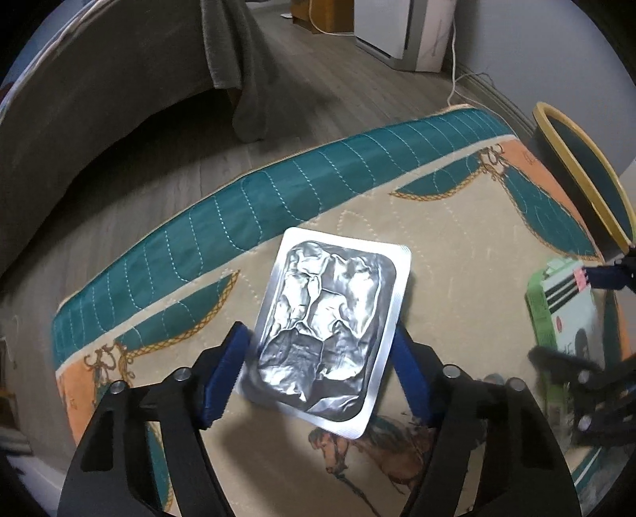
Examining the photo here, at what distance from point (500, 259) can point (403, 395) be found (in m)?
0.106

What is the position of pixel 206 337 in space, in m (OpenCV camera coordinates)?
(-0.059, 0.039, 0.116)

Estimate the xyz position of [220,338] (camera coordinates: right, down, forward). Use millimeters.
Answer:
(-51, 39, 116)

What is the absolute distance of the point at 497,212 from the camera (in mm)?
139

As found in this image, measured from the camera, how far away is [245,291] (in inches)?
4.87

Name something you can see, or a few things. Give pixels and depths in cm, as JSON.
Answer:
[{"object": "crinkled silver foil blister pack", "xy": [326, 338], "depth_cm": 10.9}]

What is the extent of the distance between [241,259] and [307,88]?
70.5 centimetres

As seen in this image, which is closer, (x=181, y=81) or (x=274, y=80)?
(x=181, y=81)

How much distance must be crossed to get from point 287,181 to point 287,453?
0.502 ft

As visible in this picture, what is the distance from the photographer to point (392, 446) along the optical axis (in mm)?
97

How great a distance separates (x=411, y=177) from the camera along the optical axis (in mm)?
144

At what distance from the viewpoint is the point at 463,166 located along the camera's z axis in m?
0.149

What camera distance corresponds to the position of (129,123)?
0.356 m

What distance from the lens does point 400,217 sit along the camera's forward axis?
137 mm

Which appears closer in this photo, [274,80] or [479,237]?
[479,237]

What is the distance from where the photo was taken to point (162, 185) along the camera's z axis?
47.0 cm

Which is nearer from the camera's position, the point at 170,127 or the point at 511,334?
the point at 511,334

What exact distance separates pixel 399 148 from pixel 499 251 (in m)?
0.098
